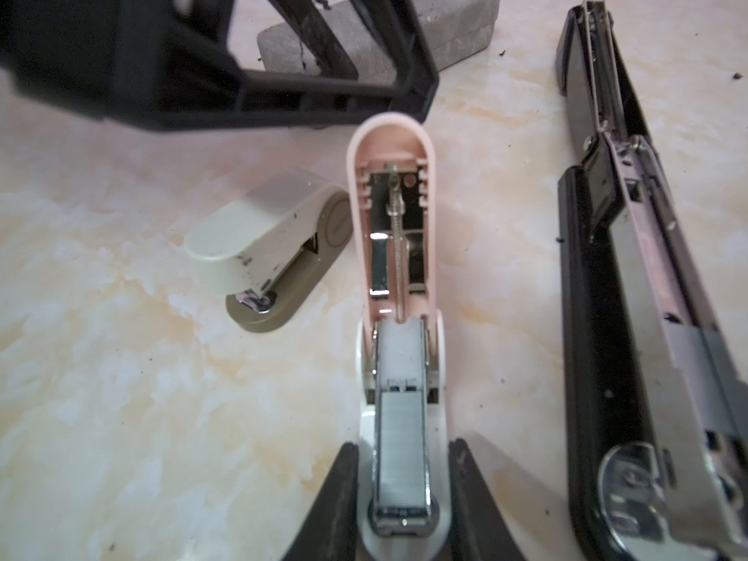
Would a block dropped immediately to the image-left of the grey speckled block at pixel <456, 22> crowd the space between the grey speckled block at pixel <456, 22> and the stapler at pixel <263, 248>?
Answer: Yes
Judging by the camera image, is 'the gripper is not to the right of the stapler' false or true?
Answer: False
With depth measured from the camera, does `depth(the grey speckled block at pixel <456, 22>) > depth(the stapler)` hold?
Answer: Yes
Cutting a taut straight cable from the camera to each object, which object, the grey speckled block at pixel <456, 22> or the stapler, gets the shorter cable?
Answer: The stapler
